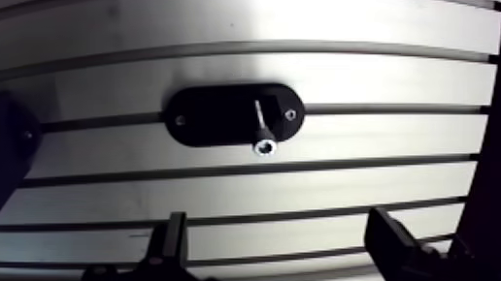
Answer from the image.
width of the black oval holder at (211, 115)? Answer in cm.
roughly 4.4 centimeters

How long is the black oval holder at (211, 115) please? Answer in cm.
roughly 10.5 centimeters

camera to the black oval holder at (211, 115) distance pls
Answer in cm.
roughly 26.7 centimeters

